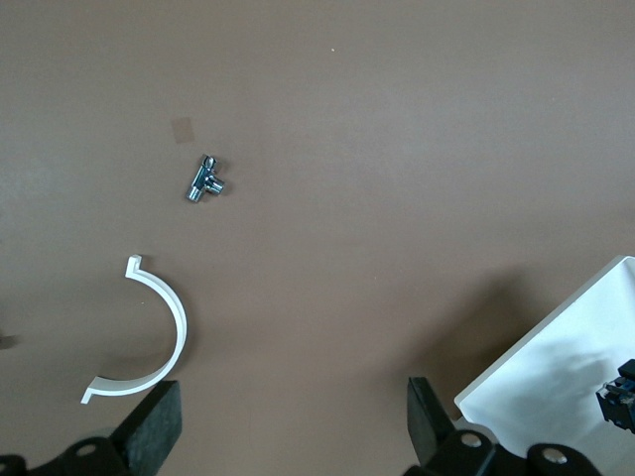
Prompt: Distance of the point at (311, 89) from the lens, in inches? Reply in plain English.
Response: The point at (311, 89) sits 19 in from the camera.

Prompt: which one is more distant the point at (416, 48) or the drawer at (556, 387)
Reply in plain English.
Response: Of the pair the point at (416, 48) and the drawer at (556, 387), the one farther out is the point at (416, 48).

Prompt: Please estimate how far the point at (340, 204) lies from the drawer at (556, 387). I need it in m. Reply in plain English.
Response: Going straight from the point at (340, 204) to the drawer at (556, 387) covers 0.33 m.

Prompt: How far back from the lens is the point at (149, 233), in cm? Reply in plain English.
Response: Looking through the camera, the point at (149, 233) is about 48 cm away.

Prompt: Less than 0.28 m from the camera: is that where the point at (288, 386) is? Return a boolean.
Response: false

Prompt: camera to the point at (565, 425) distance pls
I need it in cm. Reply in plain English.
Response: The z-distance from the camera to the point at (565, 425) is 44 cm.

